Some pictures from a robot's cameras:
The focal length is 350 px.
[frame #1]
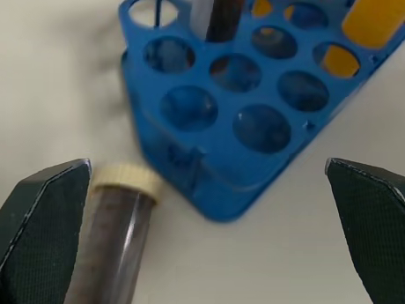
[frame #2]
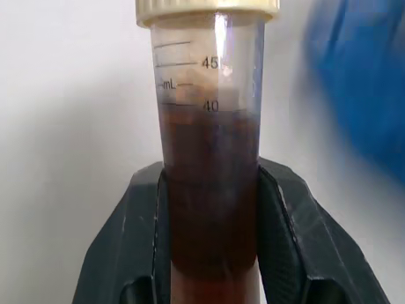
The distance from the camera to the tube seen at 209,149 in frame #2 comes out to 76mm.
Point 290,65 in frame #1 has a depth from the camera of 188mm.
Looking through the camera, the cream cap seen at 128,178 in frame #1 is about 160mm away.
